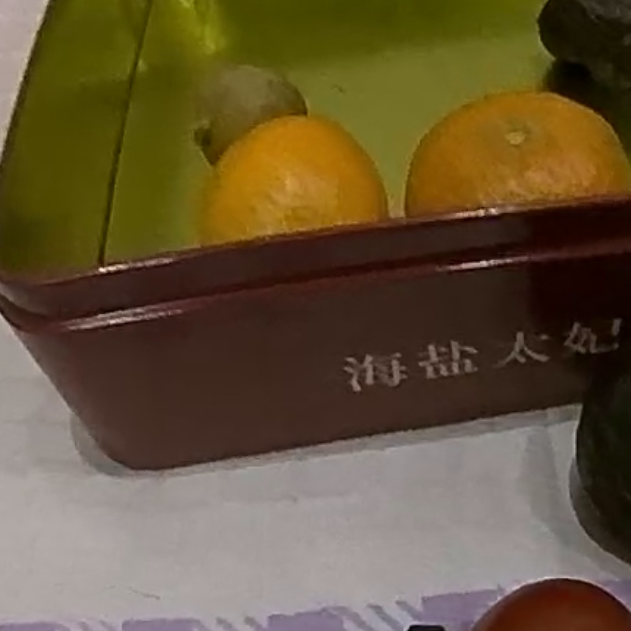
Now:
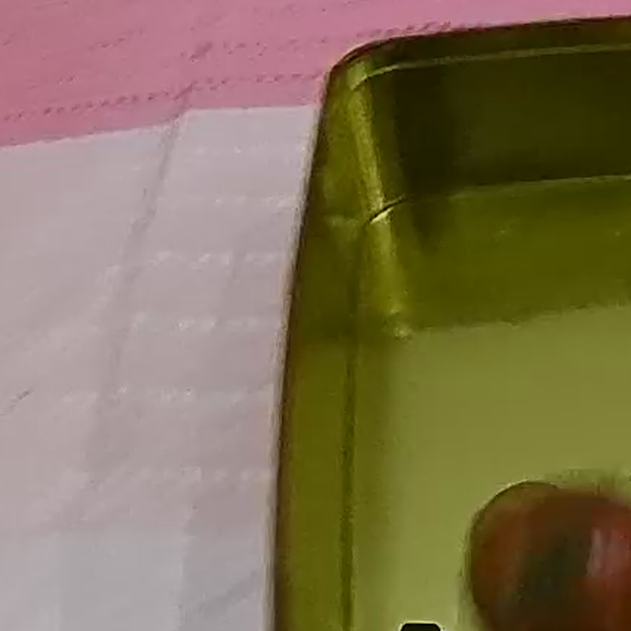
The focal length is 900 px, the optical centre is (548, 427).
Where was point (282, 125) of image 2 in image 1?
out of view
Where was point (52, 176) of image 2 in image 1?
out of view
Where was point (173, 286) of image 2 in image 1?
[11, 37]
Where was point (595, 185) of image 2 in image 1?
out of view
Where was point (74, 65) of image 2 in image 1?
out of view
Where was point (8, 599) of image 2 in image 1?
out of view
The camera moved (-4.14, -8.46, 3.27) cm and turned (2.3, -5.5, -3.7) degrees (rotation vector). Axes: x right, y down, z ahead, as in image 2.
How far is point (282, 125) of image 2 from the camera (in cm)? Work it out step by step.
Same point in image 1: out of view, so can't triangulate
Depth by eye ~ 23.6 cm
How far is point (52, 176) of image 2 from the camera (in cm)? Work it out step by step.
Same point in image 1: out of view, so can't triangulate
Depth by eye ~ 23.1 cm
